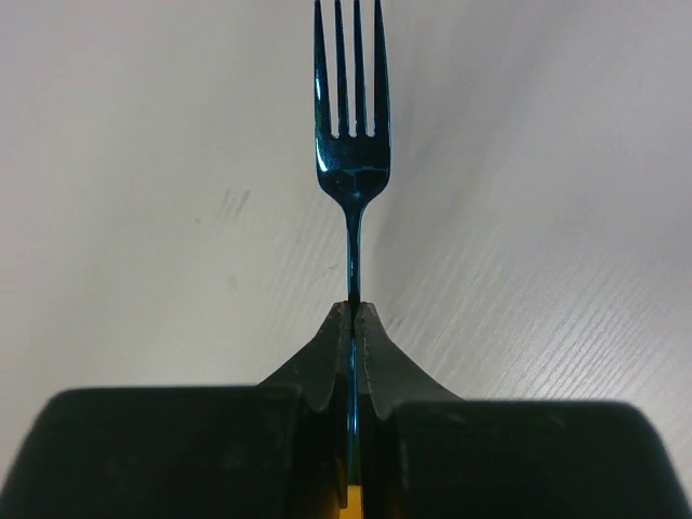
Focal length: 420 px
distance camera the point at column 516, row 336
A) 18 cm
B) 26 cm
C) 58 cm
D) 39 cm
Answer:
A)
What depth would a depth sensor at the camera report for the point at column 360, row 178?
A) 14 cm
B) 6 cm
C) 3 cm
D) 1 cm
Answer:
A)
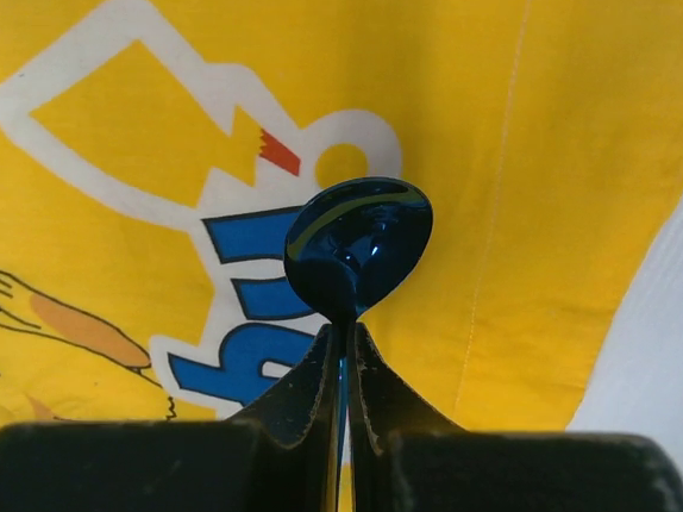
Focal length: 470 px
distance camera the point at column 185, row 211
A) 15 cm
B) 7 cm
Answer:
A)
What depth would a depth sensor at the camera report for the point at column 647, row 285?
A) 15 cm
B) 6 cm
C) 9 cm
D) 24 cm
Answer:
A)
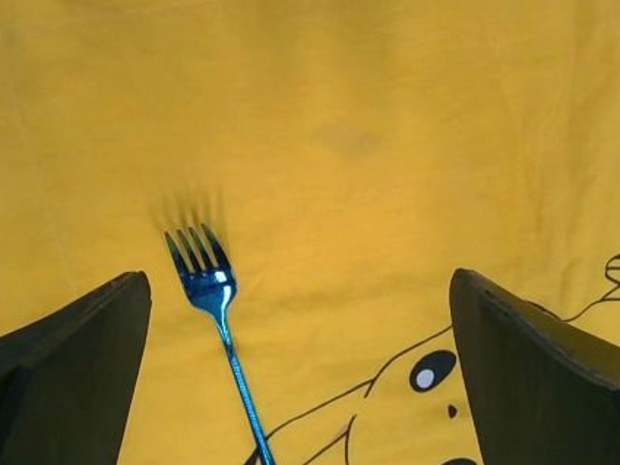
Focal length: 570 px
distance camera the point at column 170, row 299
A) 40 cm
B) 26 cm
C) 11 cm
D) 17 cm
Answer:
B)
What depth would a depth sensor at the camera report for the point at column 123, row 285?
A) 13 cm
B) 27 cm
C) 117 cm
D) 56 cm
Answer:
A)
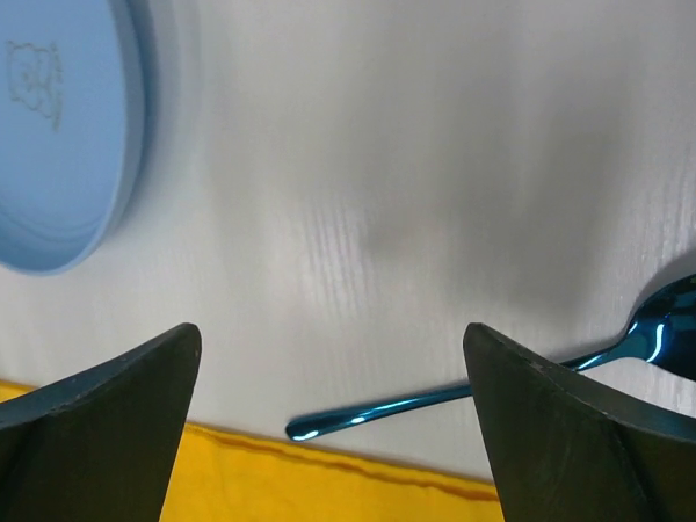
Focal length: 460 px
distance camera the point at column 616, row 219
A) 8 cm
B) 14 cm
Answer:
B)
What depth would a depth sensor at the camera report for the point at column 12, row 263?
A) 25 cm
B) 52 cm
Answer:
A)
